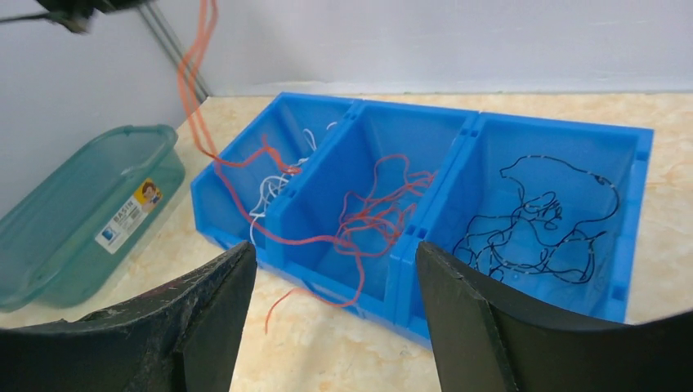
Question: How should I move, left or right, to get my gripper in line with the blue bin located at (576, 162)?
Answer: It's right for the blue bin located at (576, 162).

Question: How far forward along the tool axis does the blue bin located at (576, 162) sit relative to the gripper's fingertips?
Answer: 17.4 centimetres.

